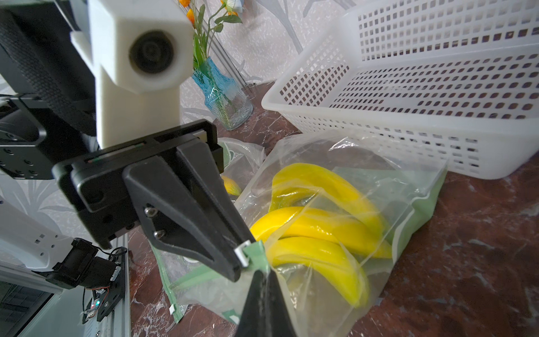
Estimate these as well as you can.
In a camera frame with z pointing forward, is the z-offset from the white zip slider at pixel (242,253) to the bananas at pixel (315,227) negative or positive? Positive.
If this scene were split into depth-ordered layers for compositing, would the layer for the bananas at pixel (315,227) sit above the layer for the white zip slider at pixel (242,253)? No.
